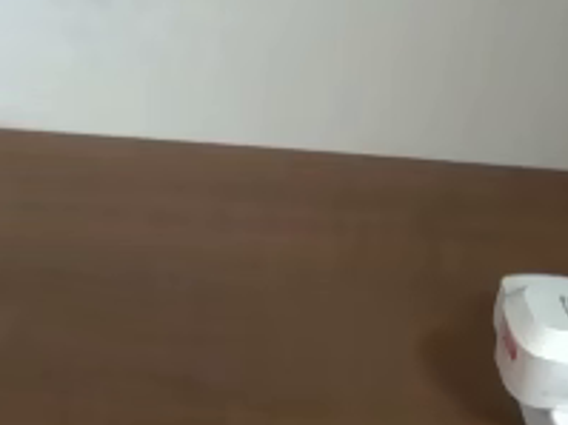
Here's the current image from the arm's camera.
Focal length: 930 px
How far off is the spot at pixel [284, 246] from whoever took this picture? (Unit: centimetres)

The camera is 51.3 centimetres from the spot at pixel [284, 246].

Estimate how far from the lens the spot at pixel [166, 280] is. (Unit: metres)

Approximately 0.470 metres.

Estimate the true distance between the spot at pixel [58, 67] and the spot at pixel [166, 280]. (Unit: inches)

Around 8.2 inches, point to point.

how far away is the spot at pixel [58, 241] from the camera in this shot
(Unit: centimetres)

It's 49.7 centimetres away.

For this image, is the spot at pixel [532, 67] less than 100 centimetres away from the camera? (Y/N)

Y.

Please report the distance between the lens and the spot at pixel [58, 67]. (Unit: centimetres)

The camera is 60.4 centimetres from the spot at pixel [58, 67].

